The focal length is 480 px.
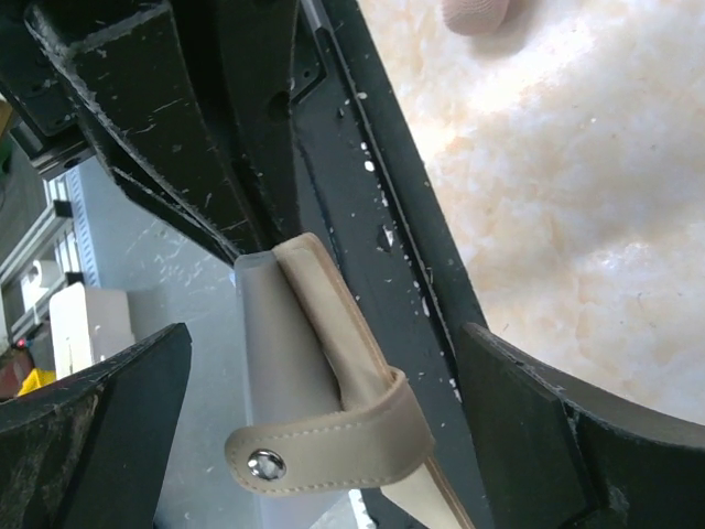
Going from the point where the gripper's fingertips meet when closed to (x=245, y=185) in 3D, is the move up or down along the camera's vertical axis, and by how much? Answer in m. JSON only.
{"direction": "up", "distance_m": 0.043}

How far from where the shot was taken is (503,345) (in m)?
0.125

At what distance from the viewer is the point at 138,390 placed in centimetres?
10.5

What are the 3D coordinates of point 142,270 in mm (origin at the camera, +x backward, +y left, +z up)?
(-593, 266, -8)

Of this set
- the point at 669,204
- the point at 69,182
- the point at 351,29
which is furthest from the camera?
the point at 69,182

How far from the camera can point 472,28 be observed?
1.059ft

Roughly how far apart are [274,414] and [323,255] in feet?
0.149

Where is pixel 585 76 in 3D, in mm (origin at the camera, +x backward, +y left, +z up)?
(-304, -146, 118)

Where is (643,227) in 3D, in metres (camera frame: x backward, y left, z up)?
(-0.284, -0.171, 0.022)

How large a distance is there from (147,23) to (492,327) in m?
0.301

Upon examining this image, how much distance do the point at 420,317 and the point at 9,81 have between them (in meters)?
0.312

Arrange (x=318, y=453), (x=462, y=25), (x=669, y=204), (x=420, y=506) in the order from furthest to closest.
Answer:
(x=462, y=25) → (x=669, y=204) → (x=420, y=506) → (x=318, y=453)

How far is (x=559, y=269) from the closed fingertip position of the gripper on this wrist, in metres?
0.216

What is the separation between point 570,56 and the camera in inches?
12.16

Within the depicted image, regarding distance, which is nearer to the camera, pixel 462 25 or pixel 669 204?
pixel 669 204

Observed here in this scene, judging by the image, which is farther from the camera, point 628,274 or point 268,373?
point 628,274

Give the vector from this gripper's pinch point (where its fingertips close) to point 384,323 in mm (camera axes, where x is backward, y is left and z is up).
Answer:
(-238, -35, -26)

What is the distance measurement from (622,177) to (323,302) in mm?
249

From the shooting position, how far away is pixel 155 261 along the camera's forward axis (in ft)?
1.887

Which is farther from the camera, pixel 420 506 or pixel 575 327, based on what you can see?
pixel 575 327

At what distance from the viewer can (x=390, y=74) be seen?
0.390 m

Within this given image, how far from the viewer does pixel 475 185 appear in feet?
1.132

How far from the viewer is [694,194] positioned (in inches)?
10.61

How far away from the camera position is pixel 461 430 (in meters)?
0.347

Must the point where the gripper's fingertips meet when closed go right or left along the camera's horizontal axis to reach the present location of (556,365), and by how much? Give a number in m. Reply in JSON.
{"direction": "right", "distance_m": 0.141}

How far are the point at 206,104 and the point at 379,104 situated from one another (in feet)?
1.011

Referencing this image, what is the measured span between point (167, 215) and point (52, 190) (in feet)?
2.444
